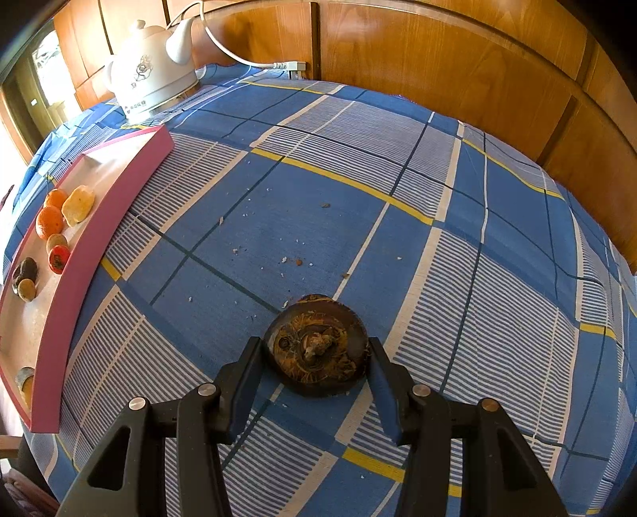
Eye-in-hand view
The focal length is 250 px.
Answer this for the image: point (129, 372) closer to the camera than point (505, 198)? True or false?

true

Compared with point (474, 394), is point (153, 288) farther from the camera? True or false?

true

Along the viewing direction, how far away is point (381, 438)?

100 mm

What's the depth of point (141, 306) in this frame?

130 mm

